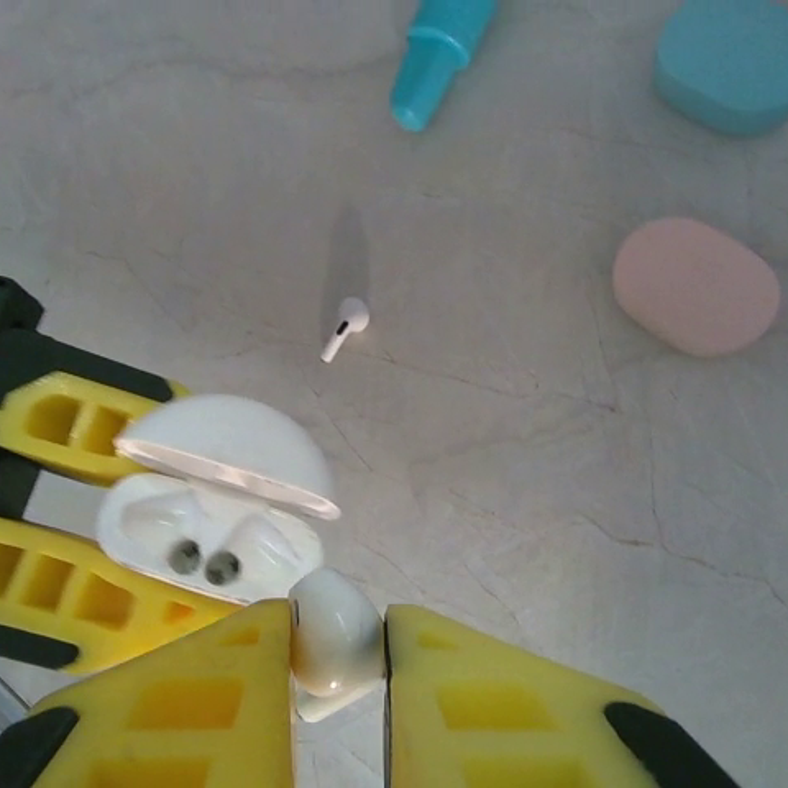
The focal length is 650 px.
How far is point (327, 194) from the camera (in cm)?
32.2
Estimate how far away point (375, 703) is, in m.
0.282
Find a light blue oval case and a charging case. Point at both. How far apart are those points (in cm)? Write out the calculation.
Light blue oval case: at (739, 61), depth ≈ 24.3 cm
Charging case: at (210, 524), depth ≈ 13.6 cm
Difference across the image ≈ 23.8 cm
Depth difference = 24.3 - 13.6 = 10.7 cm
Straight-line distance = √(difference across the image² + depth difference²) = √(23.8² + 10.7²) = 26.1 cm
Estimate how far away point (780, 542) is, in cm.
23.9
